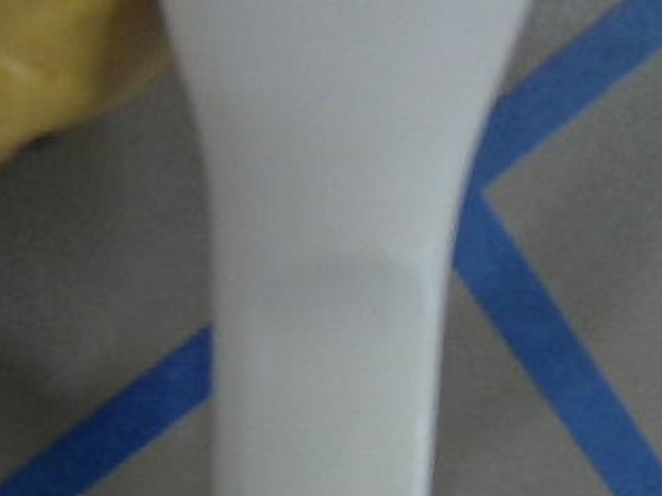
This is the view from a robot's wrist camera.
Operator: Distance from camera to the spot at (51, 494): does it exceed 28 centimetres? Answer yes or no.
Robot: no
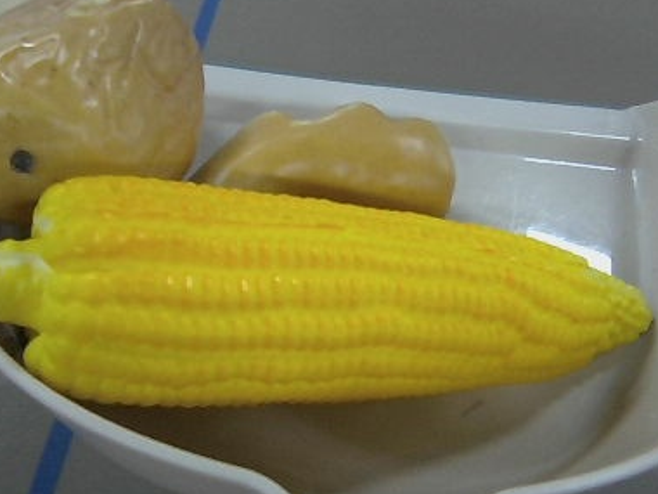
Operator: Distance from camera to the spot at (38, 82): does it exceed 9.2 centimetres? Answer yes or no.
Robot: yes
